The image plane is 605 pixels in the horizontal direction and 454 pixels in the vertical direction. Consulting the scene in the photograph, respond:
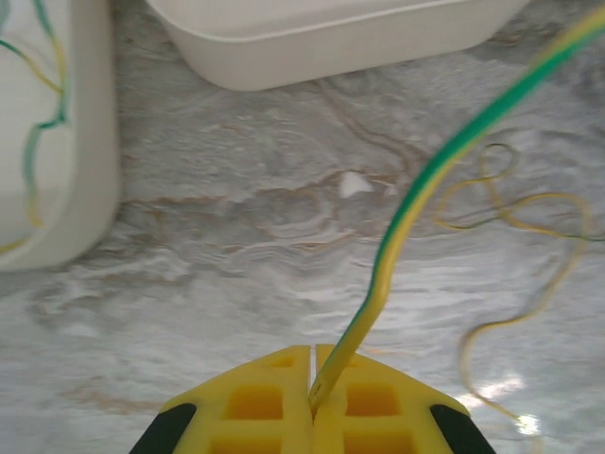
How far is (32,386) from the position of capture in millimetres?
228

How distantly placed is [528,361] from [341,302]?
0.446 ft

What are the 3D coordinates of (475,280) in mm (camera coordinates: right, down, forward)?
(117, 37, 256)

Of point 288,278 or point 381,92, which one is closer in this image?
point 288,278

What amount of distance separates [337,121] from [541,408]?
0.24m

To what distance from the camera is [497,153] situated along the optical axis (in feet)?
0.88

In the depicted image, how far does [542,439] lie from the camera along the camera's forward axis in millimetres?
246

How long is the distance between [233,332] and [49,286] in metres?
0.12

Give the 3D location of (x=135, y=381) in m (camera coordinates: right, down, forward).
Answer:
(-0.109, 0.098, 0.233)

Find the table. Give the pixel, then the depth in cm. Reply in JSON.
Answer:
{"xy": [236, 265], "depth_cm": 24.6}

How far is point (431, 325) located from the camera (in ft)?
0.82

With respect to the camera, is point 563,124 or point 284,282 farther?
point 563,124

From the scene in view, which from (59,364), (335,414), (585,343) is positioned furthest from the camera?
(585,343)

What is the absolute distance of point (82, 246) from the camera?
0.719 ft

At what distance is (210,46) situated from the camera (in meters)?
0.19

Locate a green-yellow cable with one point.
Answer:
(427, 178)

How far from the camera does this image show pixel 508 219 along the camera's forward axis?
10.36 inches

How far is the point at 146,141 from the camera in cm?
25.1

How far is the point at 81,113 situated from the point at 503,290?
0.28 meters
